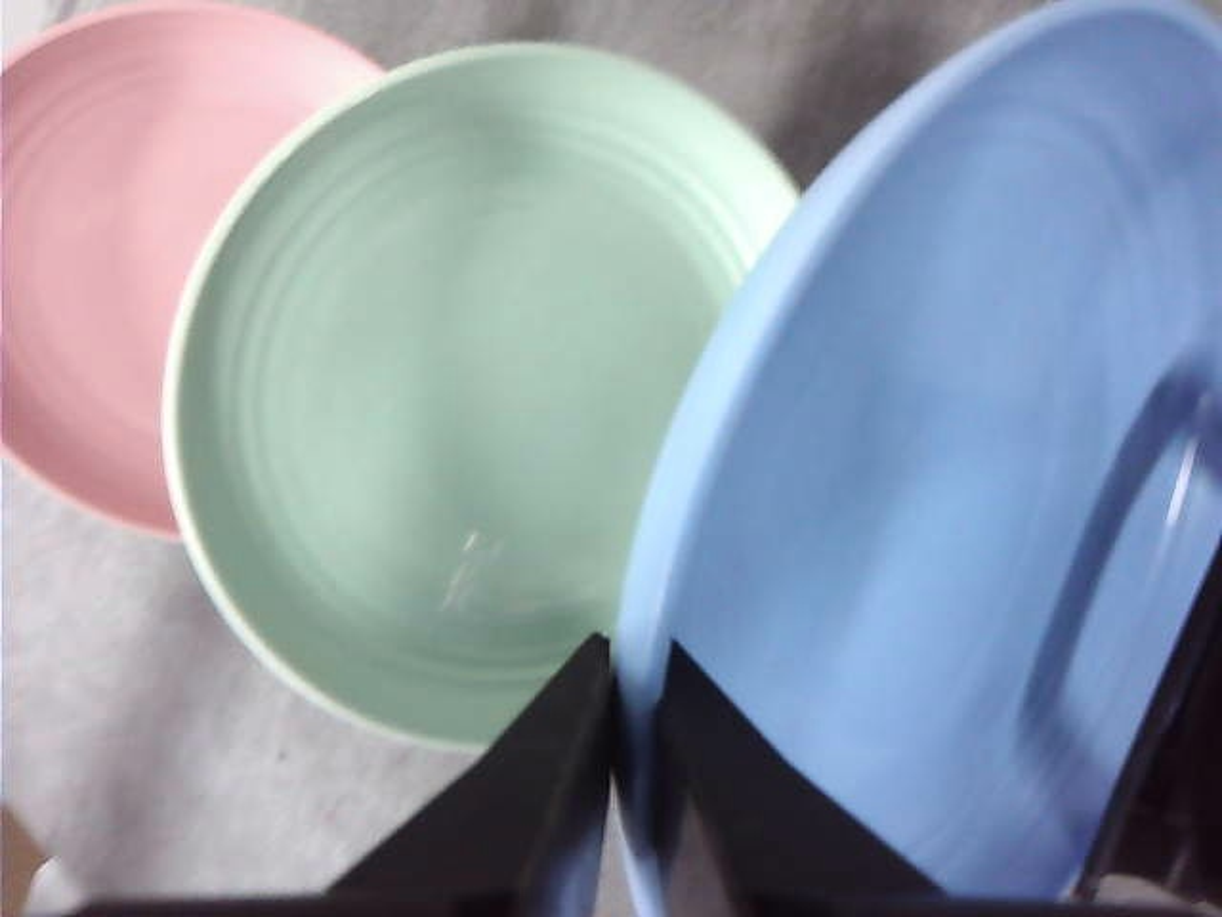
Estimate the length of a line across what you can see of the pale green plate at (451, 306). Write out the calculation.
Real span ≈ 18.1 cm
Edge pixels: (300, 687), (575, 48)
Apparent span = √((575 − 300)² + (687 − 48)²) = 696 px
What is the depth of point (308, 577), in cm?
23.5
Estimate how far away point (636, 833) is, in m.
0.105
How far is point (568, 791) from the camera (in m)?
0.082
